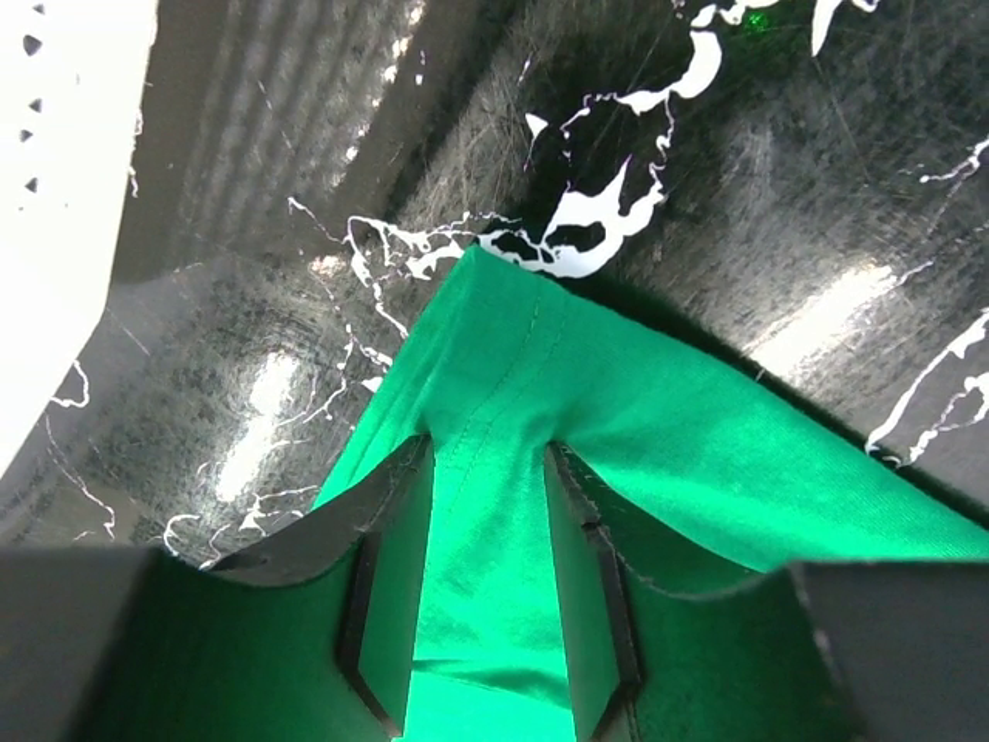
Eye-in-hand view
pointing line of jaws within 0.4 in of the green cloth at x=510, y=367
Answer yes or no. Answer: No
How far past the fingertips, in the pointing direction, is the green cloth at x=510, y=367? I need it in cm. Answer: Roughly 0.9 cm
